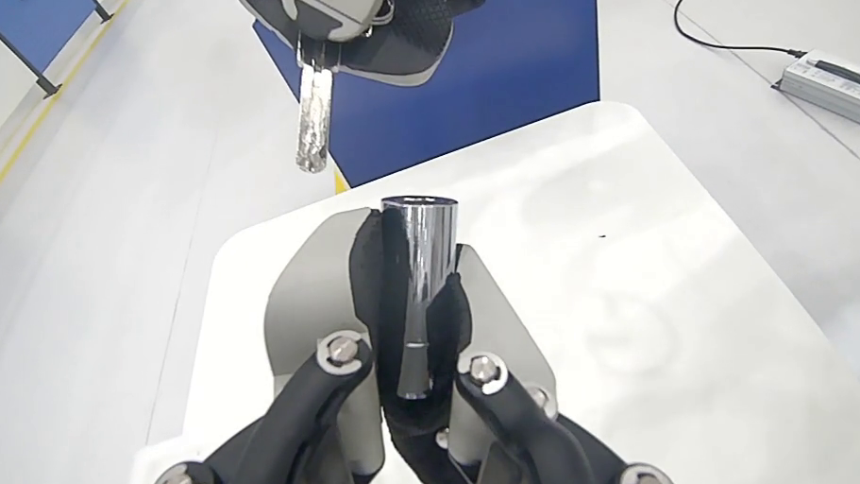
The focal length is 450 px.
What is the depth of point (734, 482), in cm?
30.5
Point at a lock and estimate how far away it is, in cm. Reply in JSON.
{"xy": [418, 281], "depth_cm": 11.0}
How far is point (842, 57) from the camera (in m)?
1.282
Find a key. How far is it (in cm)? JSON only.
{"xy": [311, 115], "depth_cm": 11.1}
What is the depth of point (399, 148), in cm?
67.8
